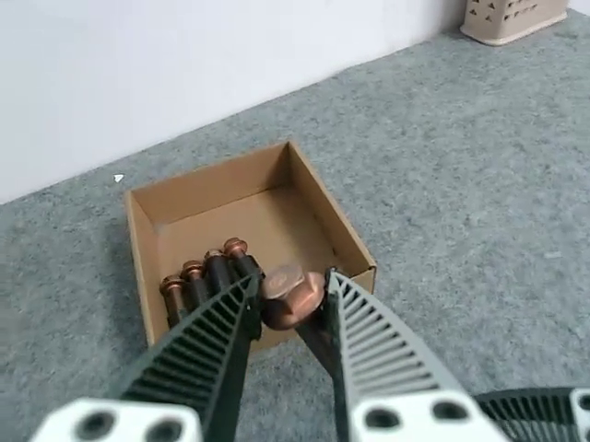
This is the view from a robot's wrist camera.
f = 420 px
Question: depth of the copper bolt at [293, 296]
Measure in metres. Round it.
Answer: About 0.12 m.

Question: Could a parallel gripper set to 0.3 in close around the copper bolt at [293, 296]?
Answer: No.

